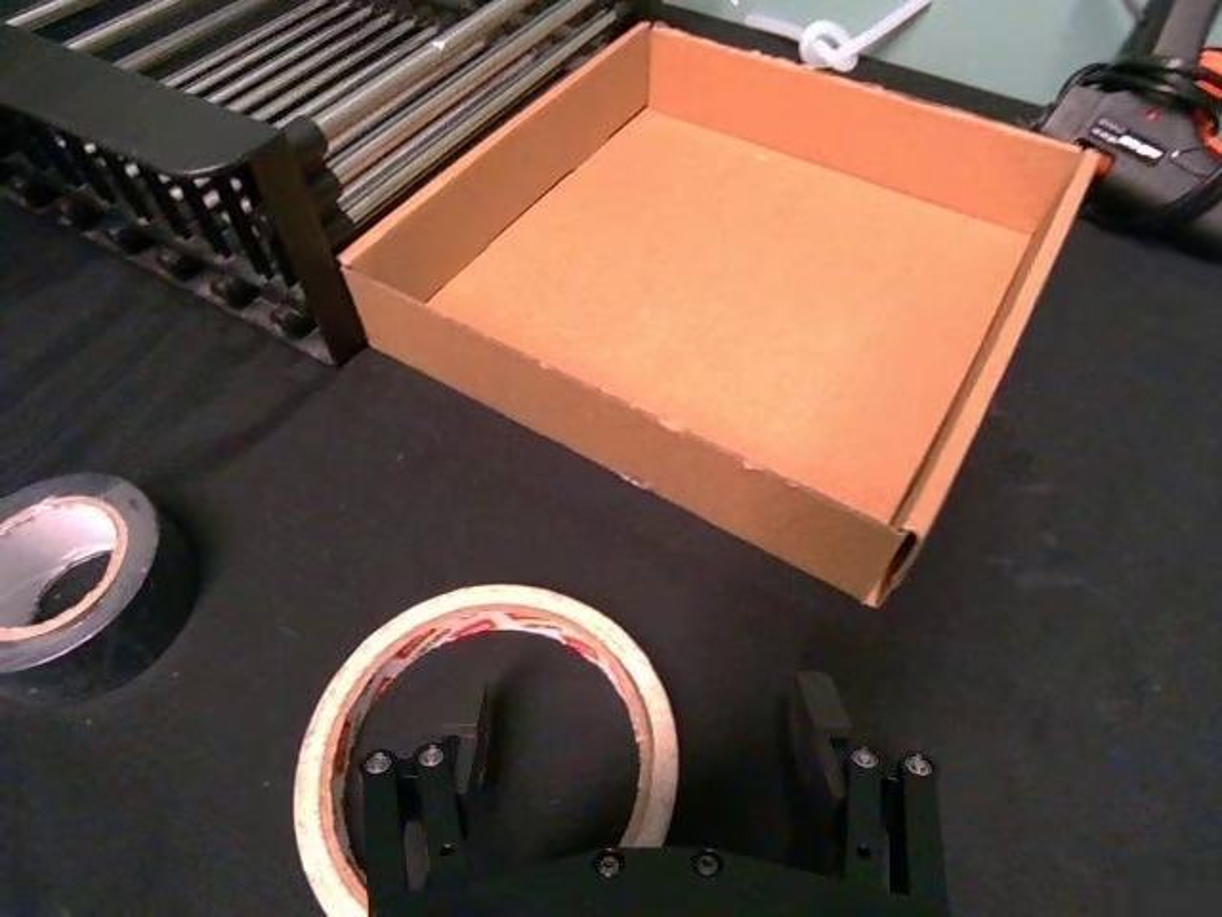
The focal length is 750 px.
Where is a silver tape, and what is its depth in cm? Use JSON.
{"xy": [144, 575], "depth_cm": 19.6}
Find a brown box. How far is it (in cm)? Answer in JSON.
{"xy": [575, 392], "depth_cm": 22.0}
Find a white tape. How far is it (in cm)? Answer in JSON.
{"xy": [384, 669], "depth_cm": 20.0}
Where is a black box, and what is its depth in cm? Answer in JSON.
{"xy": [174, 134], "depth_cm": 20.6}
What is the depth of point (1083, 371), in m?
0.264
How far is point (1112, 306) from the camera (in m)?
0.283
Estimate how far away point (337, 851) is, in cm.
17.2
